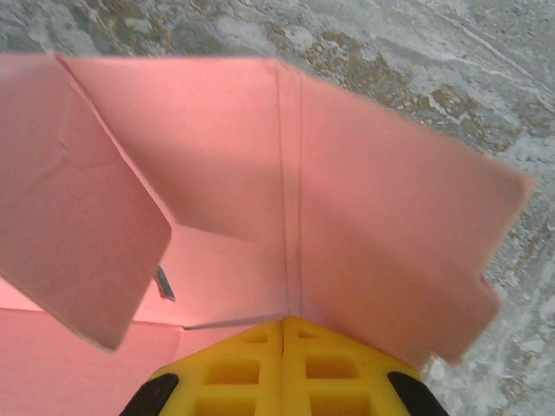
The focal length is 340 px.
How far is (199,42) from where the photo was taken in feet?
0.633

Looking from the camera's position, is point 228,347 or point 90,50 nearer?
point 228,347

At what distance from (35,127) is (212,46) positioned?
0.153 m

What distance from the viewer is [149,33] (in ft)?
0.639

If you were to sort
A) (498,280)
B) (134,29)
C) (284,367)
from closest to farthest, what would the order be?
(284,367) → (498,280) → (134,29)

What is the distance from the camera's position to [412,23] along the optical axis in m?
0.187

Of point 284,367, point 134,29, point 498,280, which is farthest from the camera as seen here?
point 134,29

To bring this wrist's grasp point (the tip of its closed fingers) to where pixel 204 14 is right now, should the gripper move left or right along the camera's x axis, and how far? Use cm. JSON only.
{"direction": "left", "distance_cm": 4.4}

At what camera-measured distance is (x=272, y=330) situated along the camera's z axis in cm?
8.3

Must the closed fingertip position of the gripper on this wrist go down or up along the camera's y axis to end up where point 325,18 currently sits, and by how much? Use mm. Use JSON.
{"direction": "up", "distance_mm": 143}

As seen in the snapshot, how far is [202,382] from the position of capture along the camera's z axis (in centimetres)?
6.3

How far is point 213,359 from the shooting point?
7.1 centimetres

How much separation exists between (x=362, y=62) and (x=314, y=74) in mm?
28

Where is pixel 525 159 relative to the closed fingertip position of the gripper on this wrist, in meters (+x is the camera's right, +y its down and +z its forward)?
(0.130, -0.061, 0.085)

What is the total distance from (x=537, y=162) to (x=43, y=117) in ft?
0.703

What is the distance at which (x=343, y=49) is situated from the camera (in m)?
0.188

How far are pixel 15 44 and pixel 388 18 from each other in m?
0.218

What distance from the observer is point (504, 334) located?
0.561 feet

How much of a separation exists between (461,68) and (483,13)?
1.35 inches

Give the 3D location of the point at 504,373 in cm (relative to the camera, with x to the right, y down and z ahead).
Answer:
(11.4, 8.3, 17.0)

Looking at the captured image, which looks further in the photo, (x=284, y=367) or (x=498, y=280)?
(x=498, y=280)

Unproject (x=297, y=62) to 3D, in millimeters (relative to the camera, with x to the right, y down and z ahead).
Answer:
(11, -81, 189)

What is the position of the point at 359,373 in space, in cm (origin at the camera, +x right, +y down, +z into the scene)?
(1.6, 3.2, 6.5)

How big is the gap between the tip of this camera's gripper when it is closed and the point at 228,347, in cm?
2.3

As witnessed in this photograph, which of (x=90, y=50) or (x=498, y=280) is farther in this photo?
(x=90, y=50)

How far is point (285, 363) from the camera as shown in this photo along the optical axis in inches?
2.65

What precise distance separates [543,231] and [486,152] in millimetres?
50
